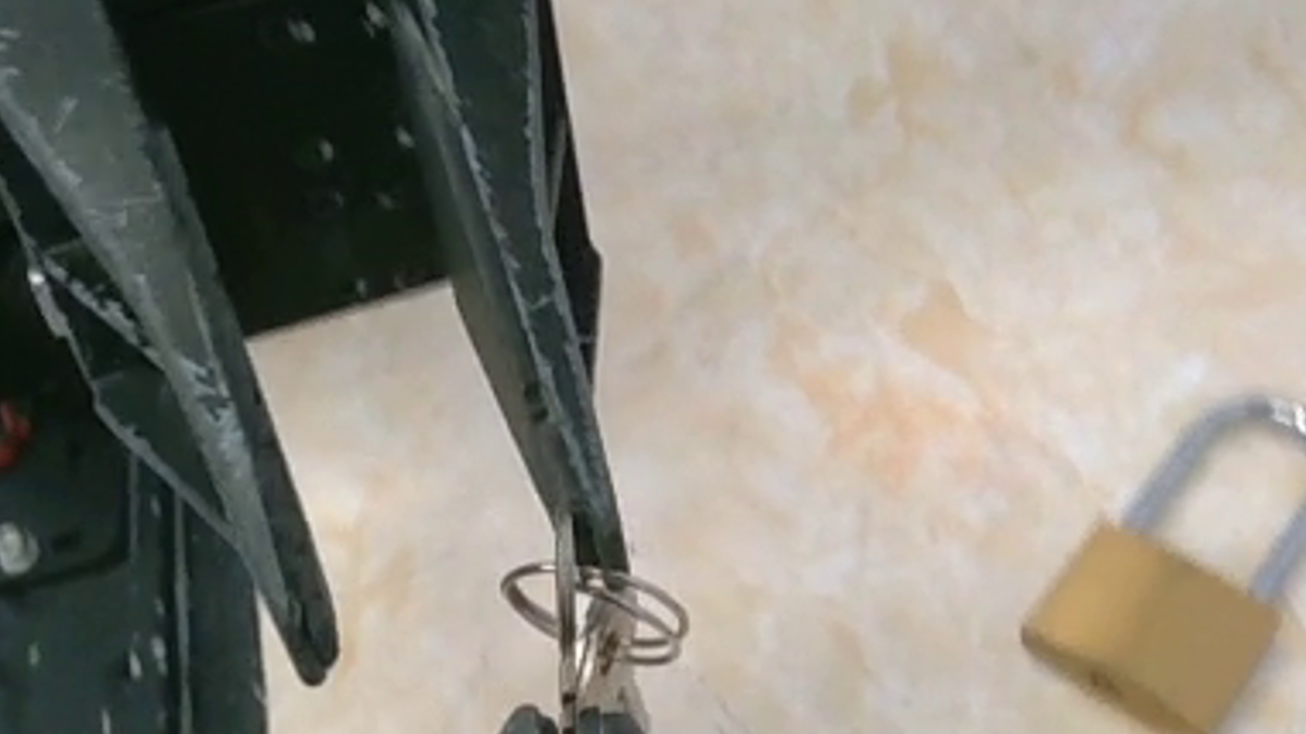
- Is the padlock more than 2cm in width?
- yes
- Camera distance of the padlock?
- 37.1cm
